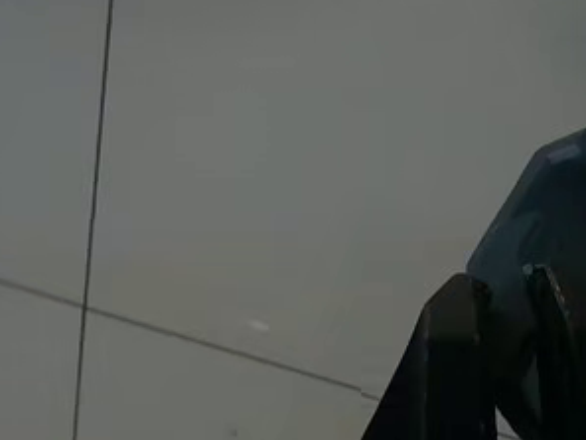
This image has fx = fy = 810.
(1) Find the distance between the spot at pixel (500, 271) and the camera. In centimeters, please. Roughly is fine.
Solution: The camera is 11cm from the spot at pixel (500, 271).
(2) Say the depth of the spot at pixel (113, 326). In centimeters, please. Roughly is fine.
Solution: The spot at pixel (113, 326) sits about 80cm away.
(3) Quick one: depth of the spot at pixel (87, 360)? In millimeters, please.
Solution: 824mm or so.
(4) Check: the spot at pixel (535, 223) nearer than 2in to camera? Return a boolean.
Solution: False
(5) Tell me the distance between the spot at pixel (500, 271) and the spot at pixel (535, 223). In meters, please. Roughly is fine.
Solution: Around 0.01m, point to point.
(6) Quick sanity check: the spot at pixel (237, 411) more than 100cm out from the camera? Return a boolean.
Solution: False
